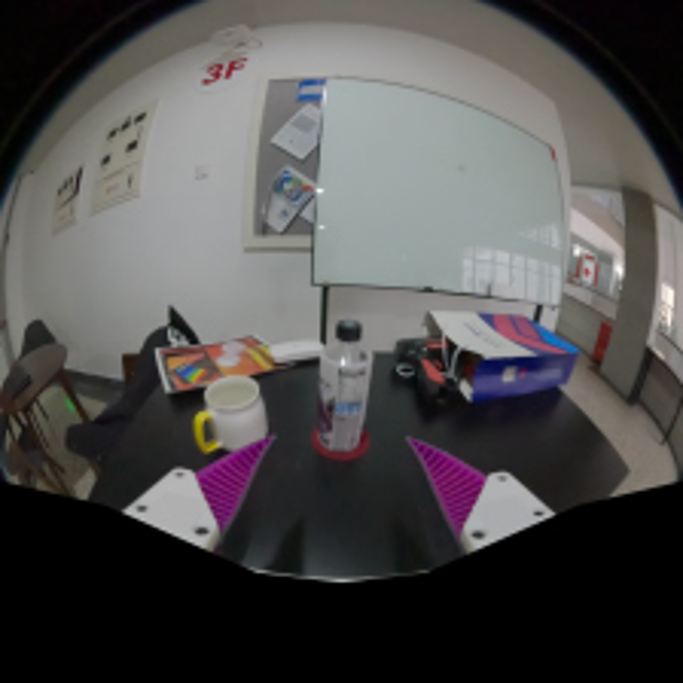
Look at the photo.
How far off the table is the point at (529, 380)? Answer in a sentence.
Its height is 3.6 centimetres.

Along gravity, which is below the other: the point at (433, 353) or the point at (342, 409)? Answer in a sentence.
The point at (433, 353) is lower.

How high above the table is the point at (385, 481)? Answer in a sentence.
It's 0.0 centimetres up.

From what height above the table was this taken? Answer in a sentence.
It's 29.8 centimetres up.

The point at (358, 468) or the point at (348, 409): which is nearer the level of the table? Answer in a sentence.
It's the point at (358, 468).

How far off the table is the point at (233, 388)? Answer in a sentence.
Its height is 7.2 centimetres.

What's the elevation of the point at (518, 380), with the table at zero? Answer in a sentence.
It's 4.0 centimetres up.

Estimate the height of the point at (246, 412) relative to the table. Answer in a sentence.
It's 7.3 centimetres up.

